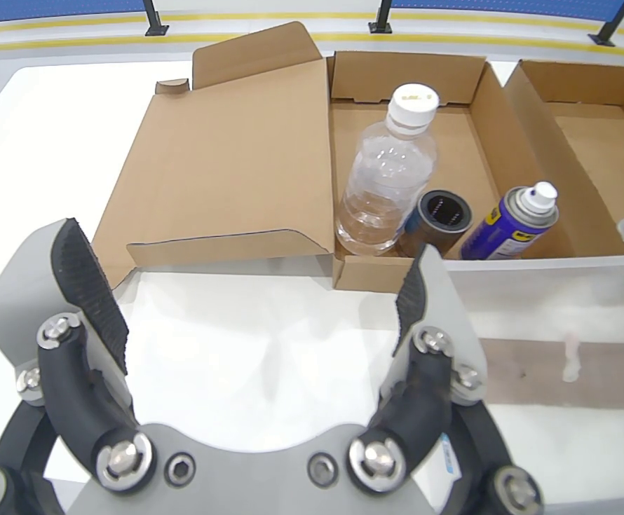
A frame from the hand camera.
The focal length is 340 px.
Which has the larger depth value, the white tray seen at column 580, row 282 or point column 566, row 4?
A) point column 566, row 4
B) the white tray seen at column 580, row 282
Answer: A)
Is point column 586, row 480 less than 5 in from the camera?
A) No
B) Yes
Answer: A)
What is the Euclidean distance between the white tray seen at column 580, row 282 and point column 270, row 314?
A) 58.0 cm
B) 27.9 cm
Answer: B)
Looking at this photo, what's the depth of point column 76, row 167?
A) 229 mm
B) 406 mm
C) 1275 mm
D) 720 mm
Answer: B)
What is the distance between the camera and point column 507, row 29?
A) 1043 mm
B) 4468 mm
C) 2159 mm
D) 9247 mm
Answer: C)
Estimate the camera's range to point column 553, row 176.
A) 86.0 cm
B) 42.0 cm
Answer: B)
